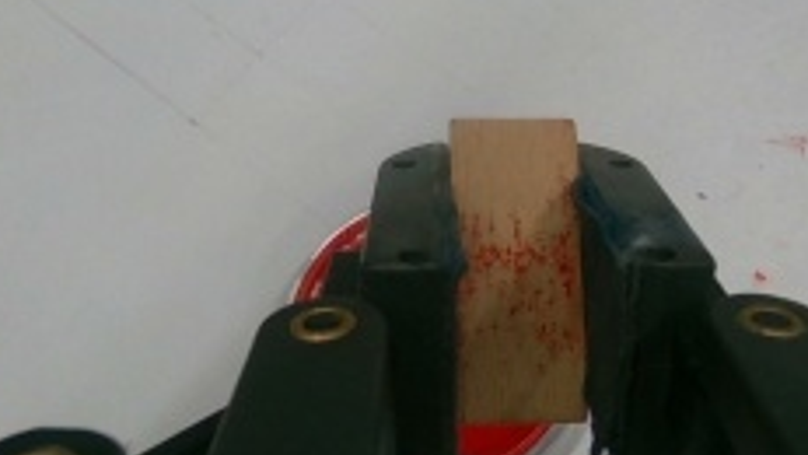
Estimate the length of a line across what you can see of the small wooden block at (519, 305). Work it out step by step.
Real size ≈ 4.2 cm
Endpoints: (513, 122), (523, 423)
Apparent size = √((523 - 513)² + (423 - 122)²) = 301 px
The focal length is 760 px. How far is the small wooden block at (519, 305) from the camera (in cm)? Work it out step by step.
Depth = focal length × real size / apparent size = 760 × 4.2 / 301 = 10.6 cm
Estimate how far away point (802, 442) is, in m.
0.06
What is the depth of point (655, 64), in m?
0.23
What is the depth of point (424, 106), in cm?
22.8
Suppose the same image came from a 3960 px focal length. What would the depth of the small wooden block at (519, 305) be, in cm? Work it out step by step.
Depth = focal length × real size / apparent size = 3960 × 4.2 / 301 = 55.3 cm
